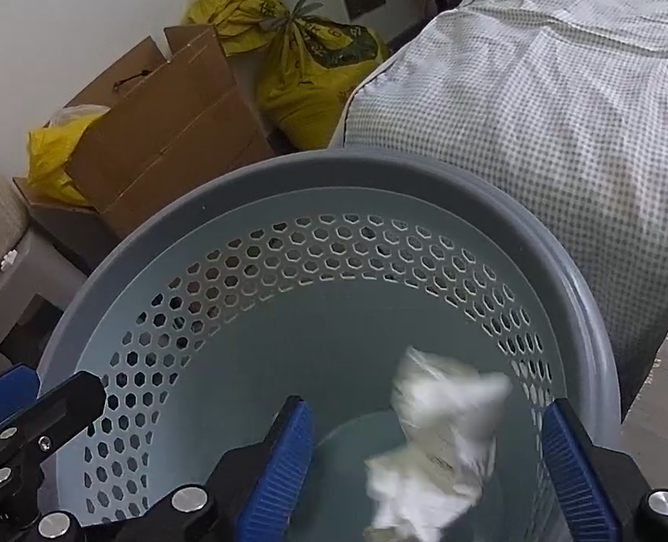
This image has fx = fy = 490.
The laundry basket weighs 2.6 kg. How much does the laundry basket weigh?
2.6 kg
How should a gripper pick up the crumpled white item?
Pinch it gently around the middle, since it looks light and soft.
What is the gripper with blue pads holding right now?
Nothing; its fingers are apart
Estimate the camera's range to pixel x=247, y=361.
0.330 m
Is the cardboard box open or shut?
Open
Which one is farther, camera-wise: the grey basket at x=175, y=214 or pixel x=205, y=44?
pixel x=205, y=44
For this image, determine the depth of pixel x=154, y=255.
0.265 m
